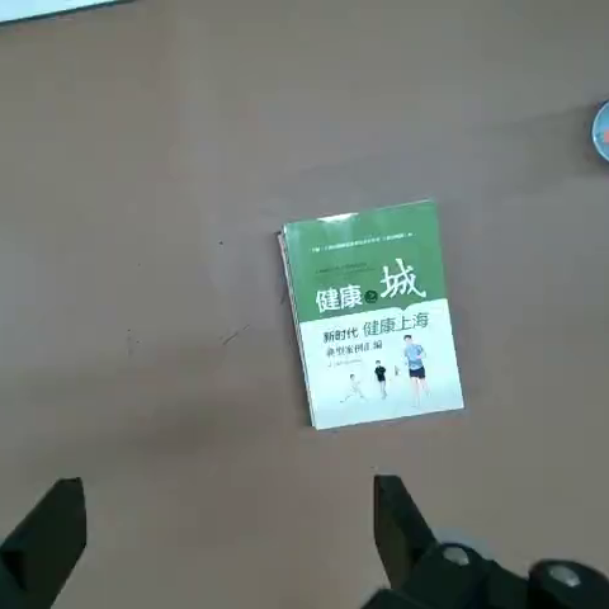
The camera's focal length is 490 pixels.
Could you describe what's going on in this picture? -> A book with Chinese writing and figures of people exercising on its cover lies on a plain brownish-grey surface. Two dark gripper jaws show at the bottom, and a round blue item is partly visible at the right edge. A pale object with a dark edge peeks in at the top left corner.
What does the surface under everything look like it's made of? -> It looks like a smooth, hard sheet with a slightly glossy brownish-grey finish, though the exact material isn't clear.
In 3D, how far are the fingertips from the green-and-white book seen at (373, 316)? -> 43.0 cm.
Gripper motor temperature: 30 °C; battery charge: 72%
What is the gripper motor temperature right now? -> The gripper motor temperature is 30 °C.
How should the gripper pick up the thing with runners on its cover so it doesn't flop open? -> Grip it firmly by the spine.
